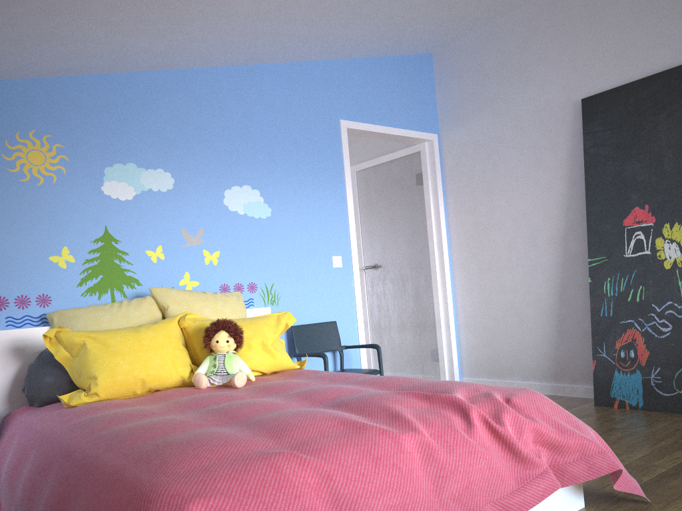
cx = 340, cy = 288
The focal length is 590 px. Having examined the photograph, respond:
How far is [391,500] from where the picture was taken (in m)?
1.51

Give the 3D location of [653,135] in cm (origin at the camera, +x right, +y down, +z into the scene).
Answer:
(188, -92, 355)

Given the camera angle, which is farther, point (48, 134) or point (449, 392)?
point (48, 134)

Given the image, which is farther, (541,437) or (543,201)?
(543,201)

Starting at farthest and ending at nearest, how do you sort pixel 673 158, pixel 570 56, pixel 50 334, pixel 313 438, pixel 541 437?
pixel 570 56 > pixel 673 158 > pixel 50 334 > pixel 541 437 > pixel 313 438

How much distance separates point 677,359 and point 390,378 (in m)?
1.96

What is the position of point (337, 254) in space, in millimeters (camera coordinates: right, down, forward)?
(-26, -239, 4212)

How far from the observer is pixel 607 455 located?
6.26 feet

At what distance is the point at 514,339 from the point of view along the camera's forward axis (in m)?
4.49

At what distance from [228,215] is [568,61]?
8.30ft

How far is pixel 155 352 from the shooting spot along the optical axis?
2.66 meters

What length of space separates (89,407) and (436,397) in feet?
4.61

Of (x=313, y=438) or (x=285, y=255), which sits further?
(x=285, y=255)

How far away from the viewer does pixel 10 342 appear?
2.85 m

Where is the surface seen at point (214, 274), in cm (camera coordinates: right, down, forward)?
(-77, -8, 362)

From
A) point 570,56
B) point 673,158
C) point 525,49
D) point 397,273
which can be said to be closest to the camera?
point 673,158

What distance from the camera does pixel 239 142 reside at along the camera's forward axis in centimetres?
379

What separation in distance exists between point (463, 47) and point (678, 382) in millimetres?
2969

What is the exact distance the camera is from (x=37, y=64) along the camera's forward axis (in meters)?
2.91

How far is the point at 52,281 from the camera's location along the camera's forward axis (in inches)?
120

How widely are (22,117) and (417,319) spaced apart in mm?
3314

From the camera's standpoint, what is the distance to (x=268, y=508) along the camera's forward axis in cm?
134

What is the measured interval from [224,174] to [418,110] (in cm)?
192
